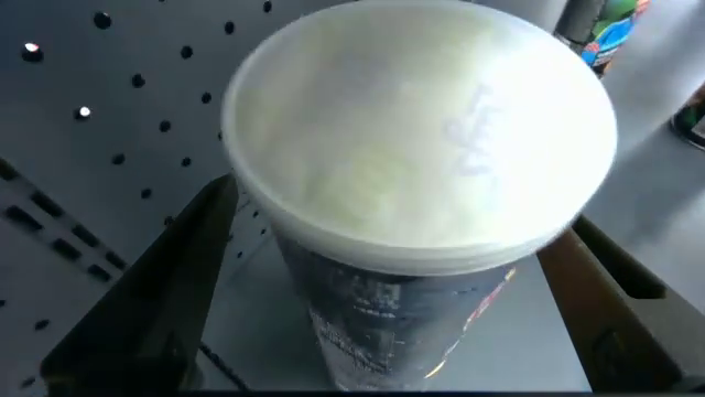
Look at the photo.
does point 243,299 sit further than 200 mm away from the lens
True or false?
True
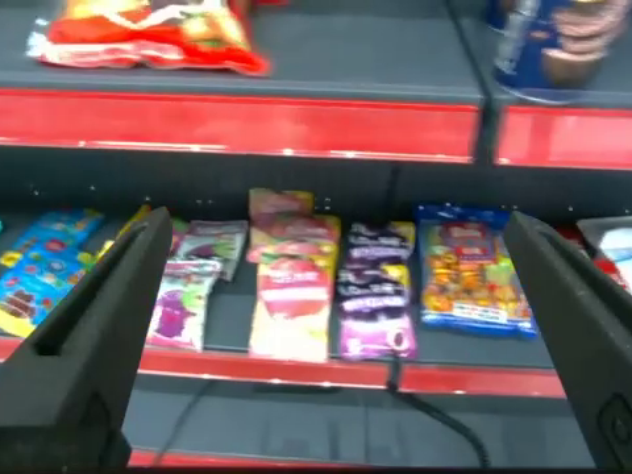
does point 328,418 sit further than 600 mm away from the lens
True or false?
True
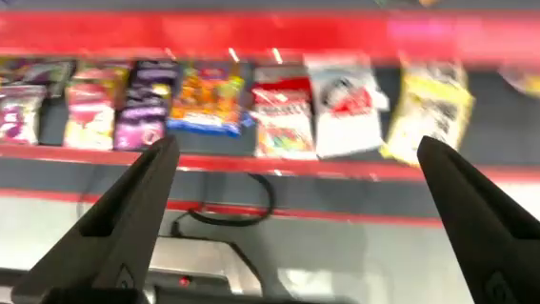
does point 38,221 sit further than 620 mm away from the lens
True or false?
True
